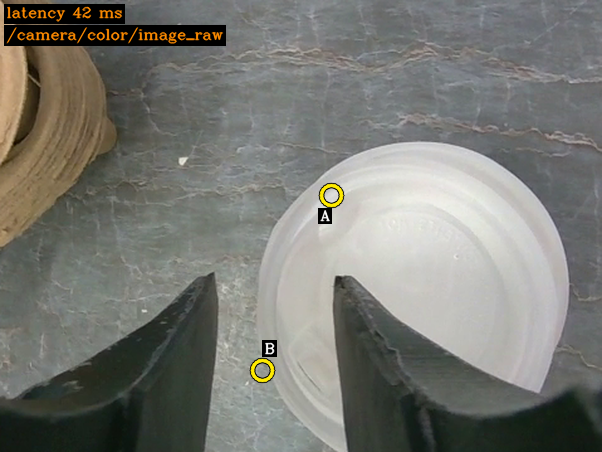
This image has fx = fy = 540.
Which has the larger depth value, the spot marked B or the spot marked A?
The spot marked B.

